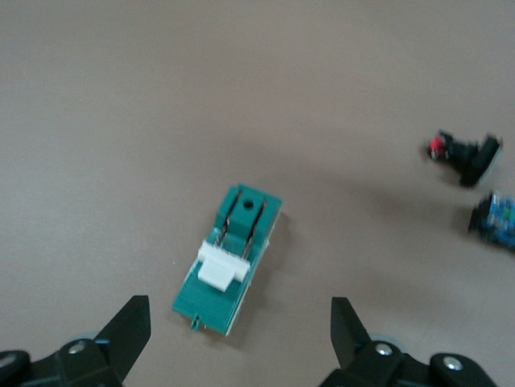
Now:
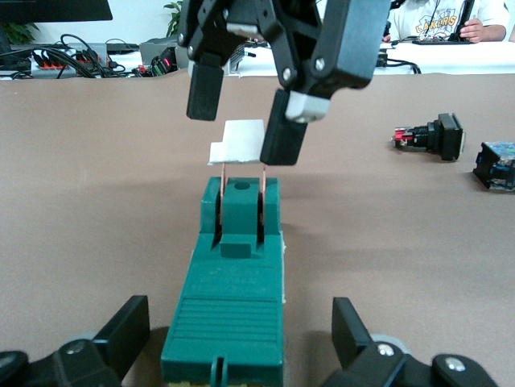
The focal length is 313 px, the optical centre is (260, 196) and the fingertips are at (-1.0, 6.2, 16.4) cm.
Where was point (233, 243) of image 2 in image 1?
[231, 239]
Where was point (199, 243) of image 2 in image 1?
[211, 233]
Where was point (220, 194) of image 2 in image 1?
[232, 207]
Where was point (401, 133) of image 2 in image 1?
[439, 142]
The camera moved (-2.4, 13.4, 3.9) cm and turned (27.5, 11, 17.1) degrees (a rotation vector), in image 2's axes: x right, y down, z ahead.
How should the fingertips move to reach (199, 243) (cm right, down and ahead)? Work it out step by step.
Same point in image 1: (211, 233)
Lens distortion: small
Without the rotation = (211, 233) rotated by (-27.5, -11, -17.1) degrees = (172, 443)
Disparity in y = 443 - 243 = 200 px
Pixels from centre = 443 - 196 = 247 px
Depth = (focal length * move down - pixels from centre * move ahead) / disparity = (313 * 13.4 - 247 * 3.9) / 200 = (4194.2 - 963.3) / 200 = 3230.9 / 200 = 16.2 cm
Right of the camera = (x - centre x) * depth / focal length = (199 - 260) * 16.2 / 313 = -3.2 cm
Down from the camera = (y - centre y) * depth / focal length = (243 - 196) * 16.2 / 313 = 2.4 cm
Offset = (right, down, depth) - fingertips = (-3.2, 2.4, 16.2) - (-1.0, 6.2, 16.4) = (-2.2, -3.8, -0.2) cm
Would the fingertips close on that exact spot? no
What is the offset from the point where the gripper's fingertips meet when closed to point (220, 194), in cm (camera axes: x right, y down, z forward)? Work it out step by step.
Same point in image 1: (232, 207)
Lens distortion: small
Without the rotation = (232, 207) rotated by (-27.5, -11, -17.1) degrees = (191, 395)
Disparity in y = 395 - 194 = 201 px
Pixels from centre = 395 - 196 = 199 px
Depth = (focal length * move down - pixels from centre * move ahead) / disparity = (313 * 13.4 - 199 * 3.9) / 201 = (4194.2 - 776.1) / 201 = 3418.1 / 201 = 17.0 cm
Right of the camera = (x - centre x) * depth / focal length = (220 - 260) * 17.0 / 313 = -2.2 cm
Down from the camera = (y - centre y) * depth / focal length = (194 - 196) * 17.0 / 313 = -0.1 cm
Offset = (right, down, depth) - fingertips = (-2.2, -0.1, 17.0) - (-1.0, 6.2, 16.4) = (-1.2, -6.3, 0.6) cm
Would the fingertips close on that exact spot? no
